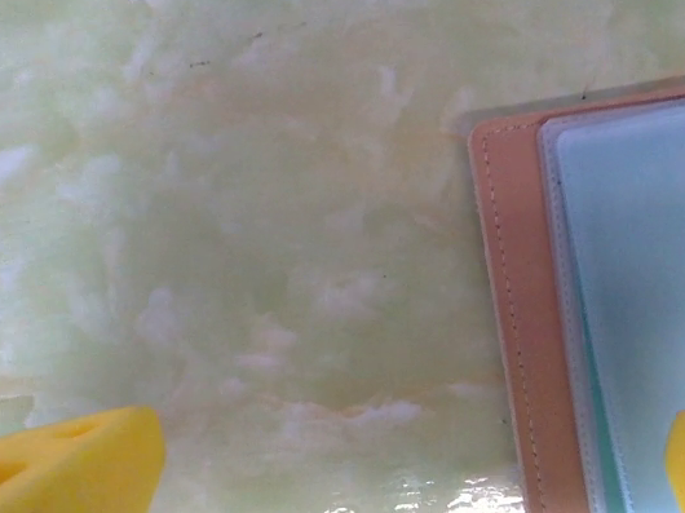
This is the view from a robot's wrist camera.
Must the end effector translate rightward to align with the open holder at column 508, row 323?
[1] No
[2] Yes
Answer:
[2] Yes
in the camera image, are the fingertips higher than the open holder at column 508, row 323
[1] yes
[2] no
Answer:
[2] no
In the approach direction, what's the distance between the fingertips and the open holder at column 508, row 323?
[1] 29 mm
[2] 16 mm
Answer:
[1] 29 mm
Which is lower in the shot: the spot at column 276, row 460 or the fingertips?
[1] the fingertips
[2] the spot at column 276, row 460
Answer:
[2] the spot at column 276, row 460
